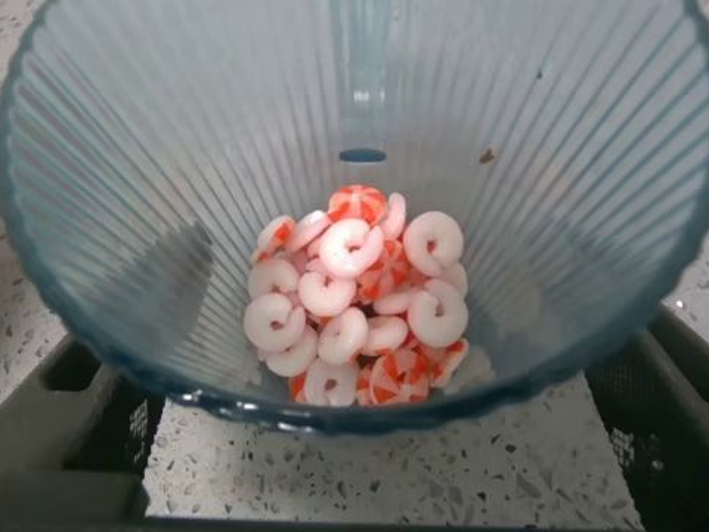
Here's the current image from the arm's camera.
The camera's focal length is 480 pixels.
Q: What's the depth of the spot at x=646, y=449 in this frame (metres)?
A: 0.085 metres
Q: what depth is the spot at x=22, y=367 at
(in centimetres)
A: 15.2 centimetres
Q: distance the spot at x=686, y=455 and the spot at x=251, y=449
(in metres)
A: 0.108 metres
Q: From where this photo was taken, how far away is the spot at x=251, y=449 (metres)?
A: 0.140 metres
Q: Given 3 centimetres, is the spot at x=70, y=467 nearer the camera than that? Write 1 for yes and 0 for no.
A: 0
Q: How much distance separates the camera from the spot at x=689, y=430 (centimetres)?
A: 7.5 centimetres
